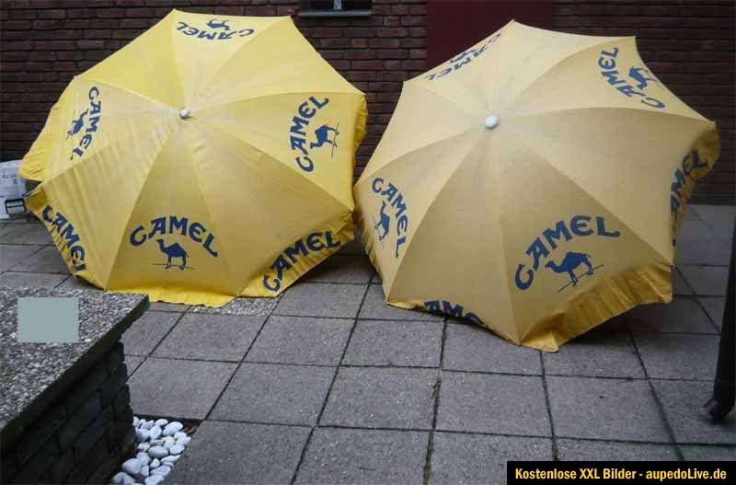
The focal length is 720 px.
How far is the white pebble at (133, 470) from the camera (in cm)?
317.0
